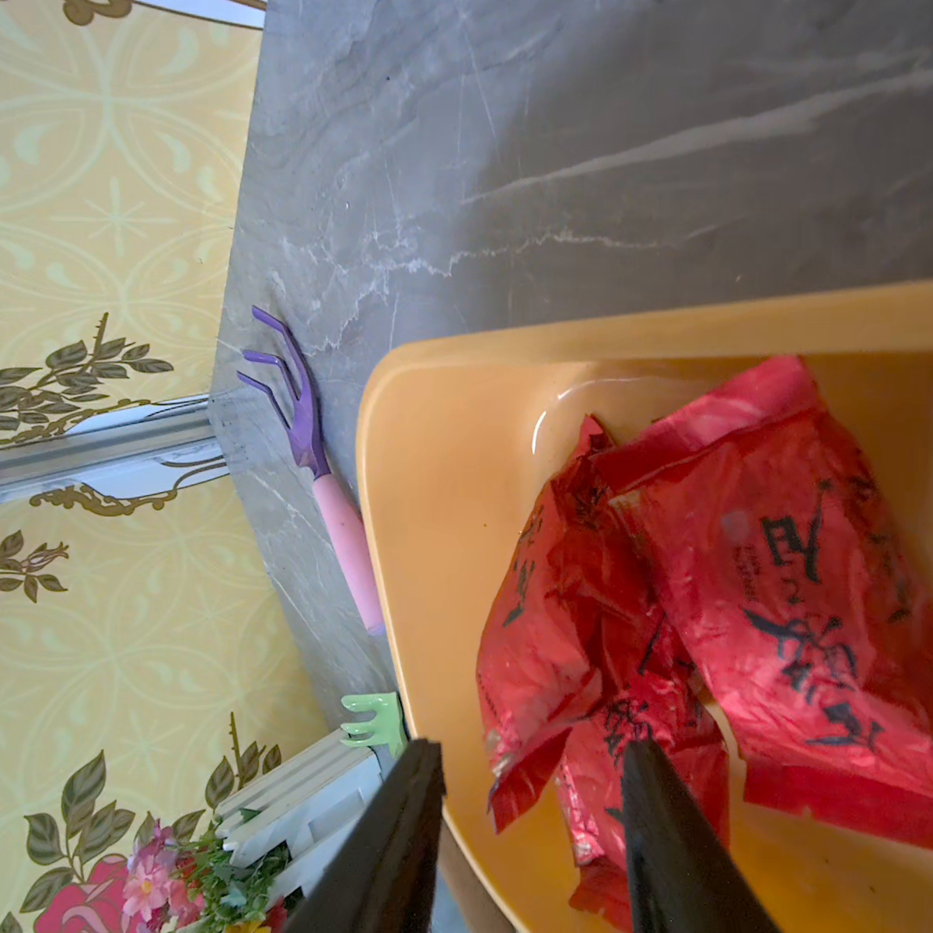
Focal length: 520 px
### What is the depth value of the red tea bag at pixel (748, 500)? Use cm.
10.5 centimeters

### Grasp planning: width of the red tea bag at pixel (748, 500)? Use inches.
1.8 inches

